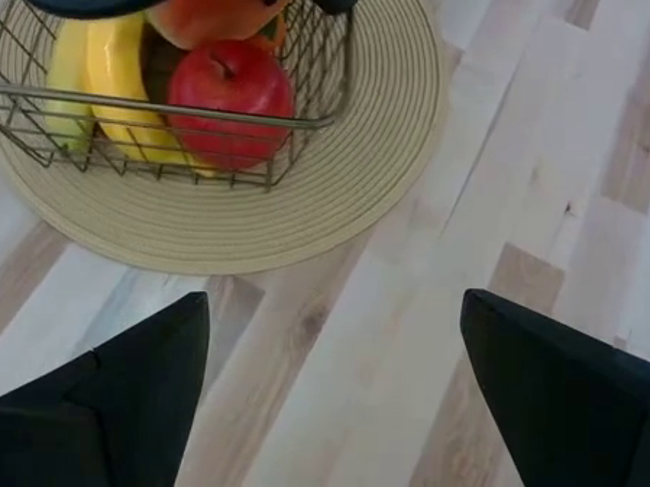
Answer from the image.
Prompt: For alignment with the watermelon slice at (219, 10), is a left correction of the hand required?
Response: Yes.

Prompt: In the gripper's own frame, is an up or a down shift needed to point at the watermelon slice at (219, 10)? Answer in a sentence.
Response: For pointing at the watermelon slice at (219, 10), the required vertical shift in the gripper's frame is up.

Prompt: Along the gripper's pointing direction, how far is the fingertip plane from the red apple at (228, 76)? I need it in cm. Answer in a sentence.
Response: Measured along the approach axis, the fingertips are short of the red apple at (228, 76) by 20.6 cm.

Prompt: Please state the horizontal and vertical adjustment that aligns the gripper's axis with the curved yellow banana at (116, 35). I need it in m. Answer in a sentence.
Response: In the gripper's frame, pointing the fingers straight at the curved yellow banana at (116, 35) calls for a shift of 0.129 m to the left and 0.072 m up.

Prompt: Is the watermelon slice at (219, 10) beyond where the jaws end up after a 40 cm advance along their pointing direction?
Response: No.

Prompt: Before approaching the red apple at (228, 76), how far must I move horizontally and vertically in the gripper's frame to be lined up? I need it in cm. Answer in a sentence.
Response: To line the gripper up with the red apple at (228, 76) in its own frame, it should move 5.0 cm to the left and 4.7 cm up.

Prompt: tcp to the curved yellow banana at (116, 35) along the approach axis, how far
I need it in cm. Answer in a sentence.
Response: In the gripper's forward direction, the gap from the tips to the curved yellow banana at (116, 35) measures 24.1 cm.

